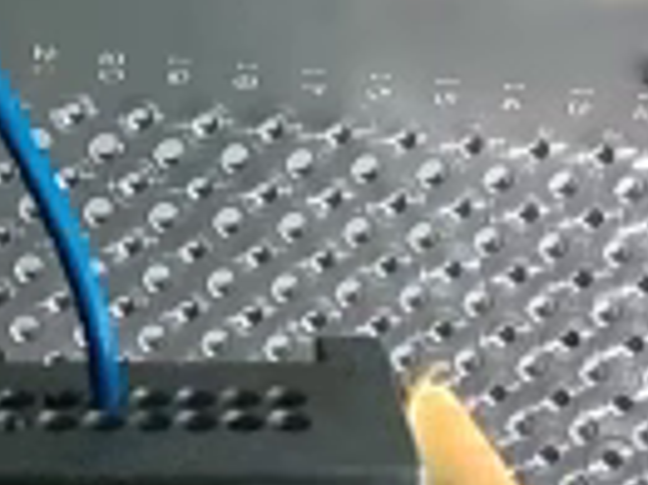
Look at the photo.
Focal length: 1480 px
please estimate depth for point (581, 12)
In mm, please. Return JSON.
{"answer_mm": 448}

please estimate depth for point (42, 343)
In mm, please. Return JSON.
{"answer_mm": 458}

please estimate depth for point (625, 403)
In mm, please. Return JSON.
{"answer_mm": 492}

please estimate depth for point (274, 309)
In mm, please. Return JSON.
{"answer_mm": 465}

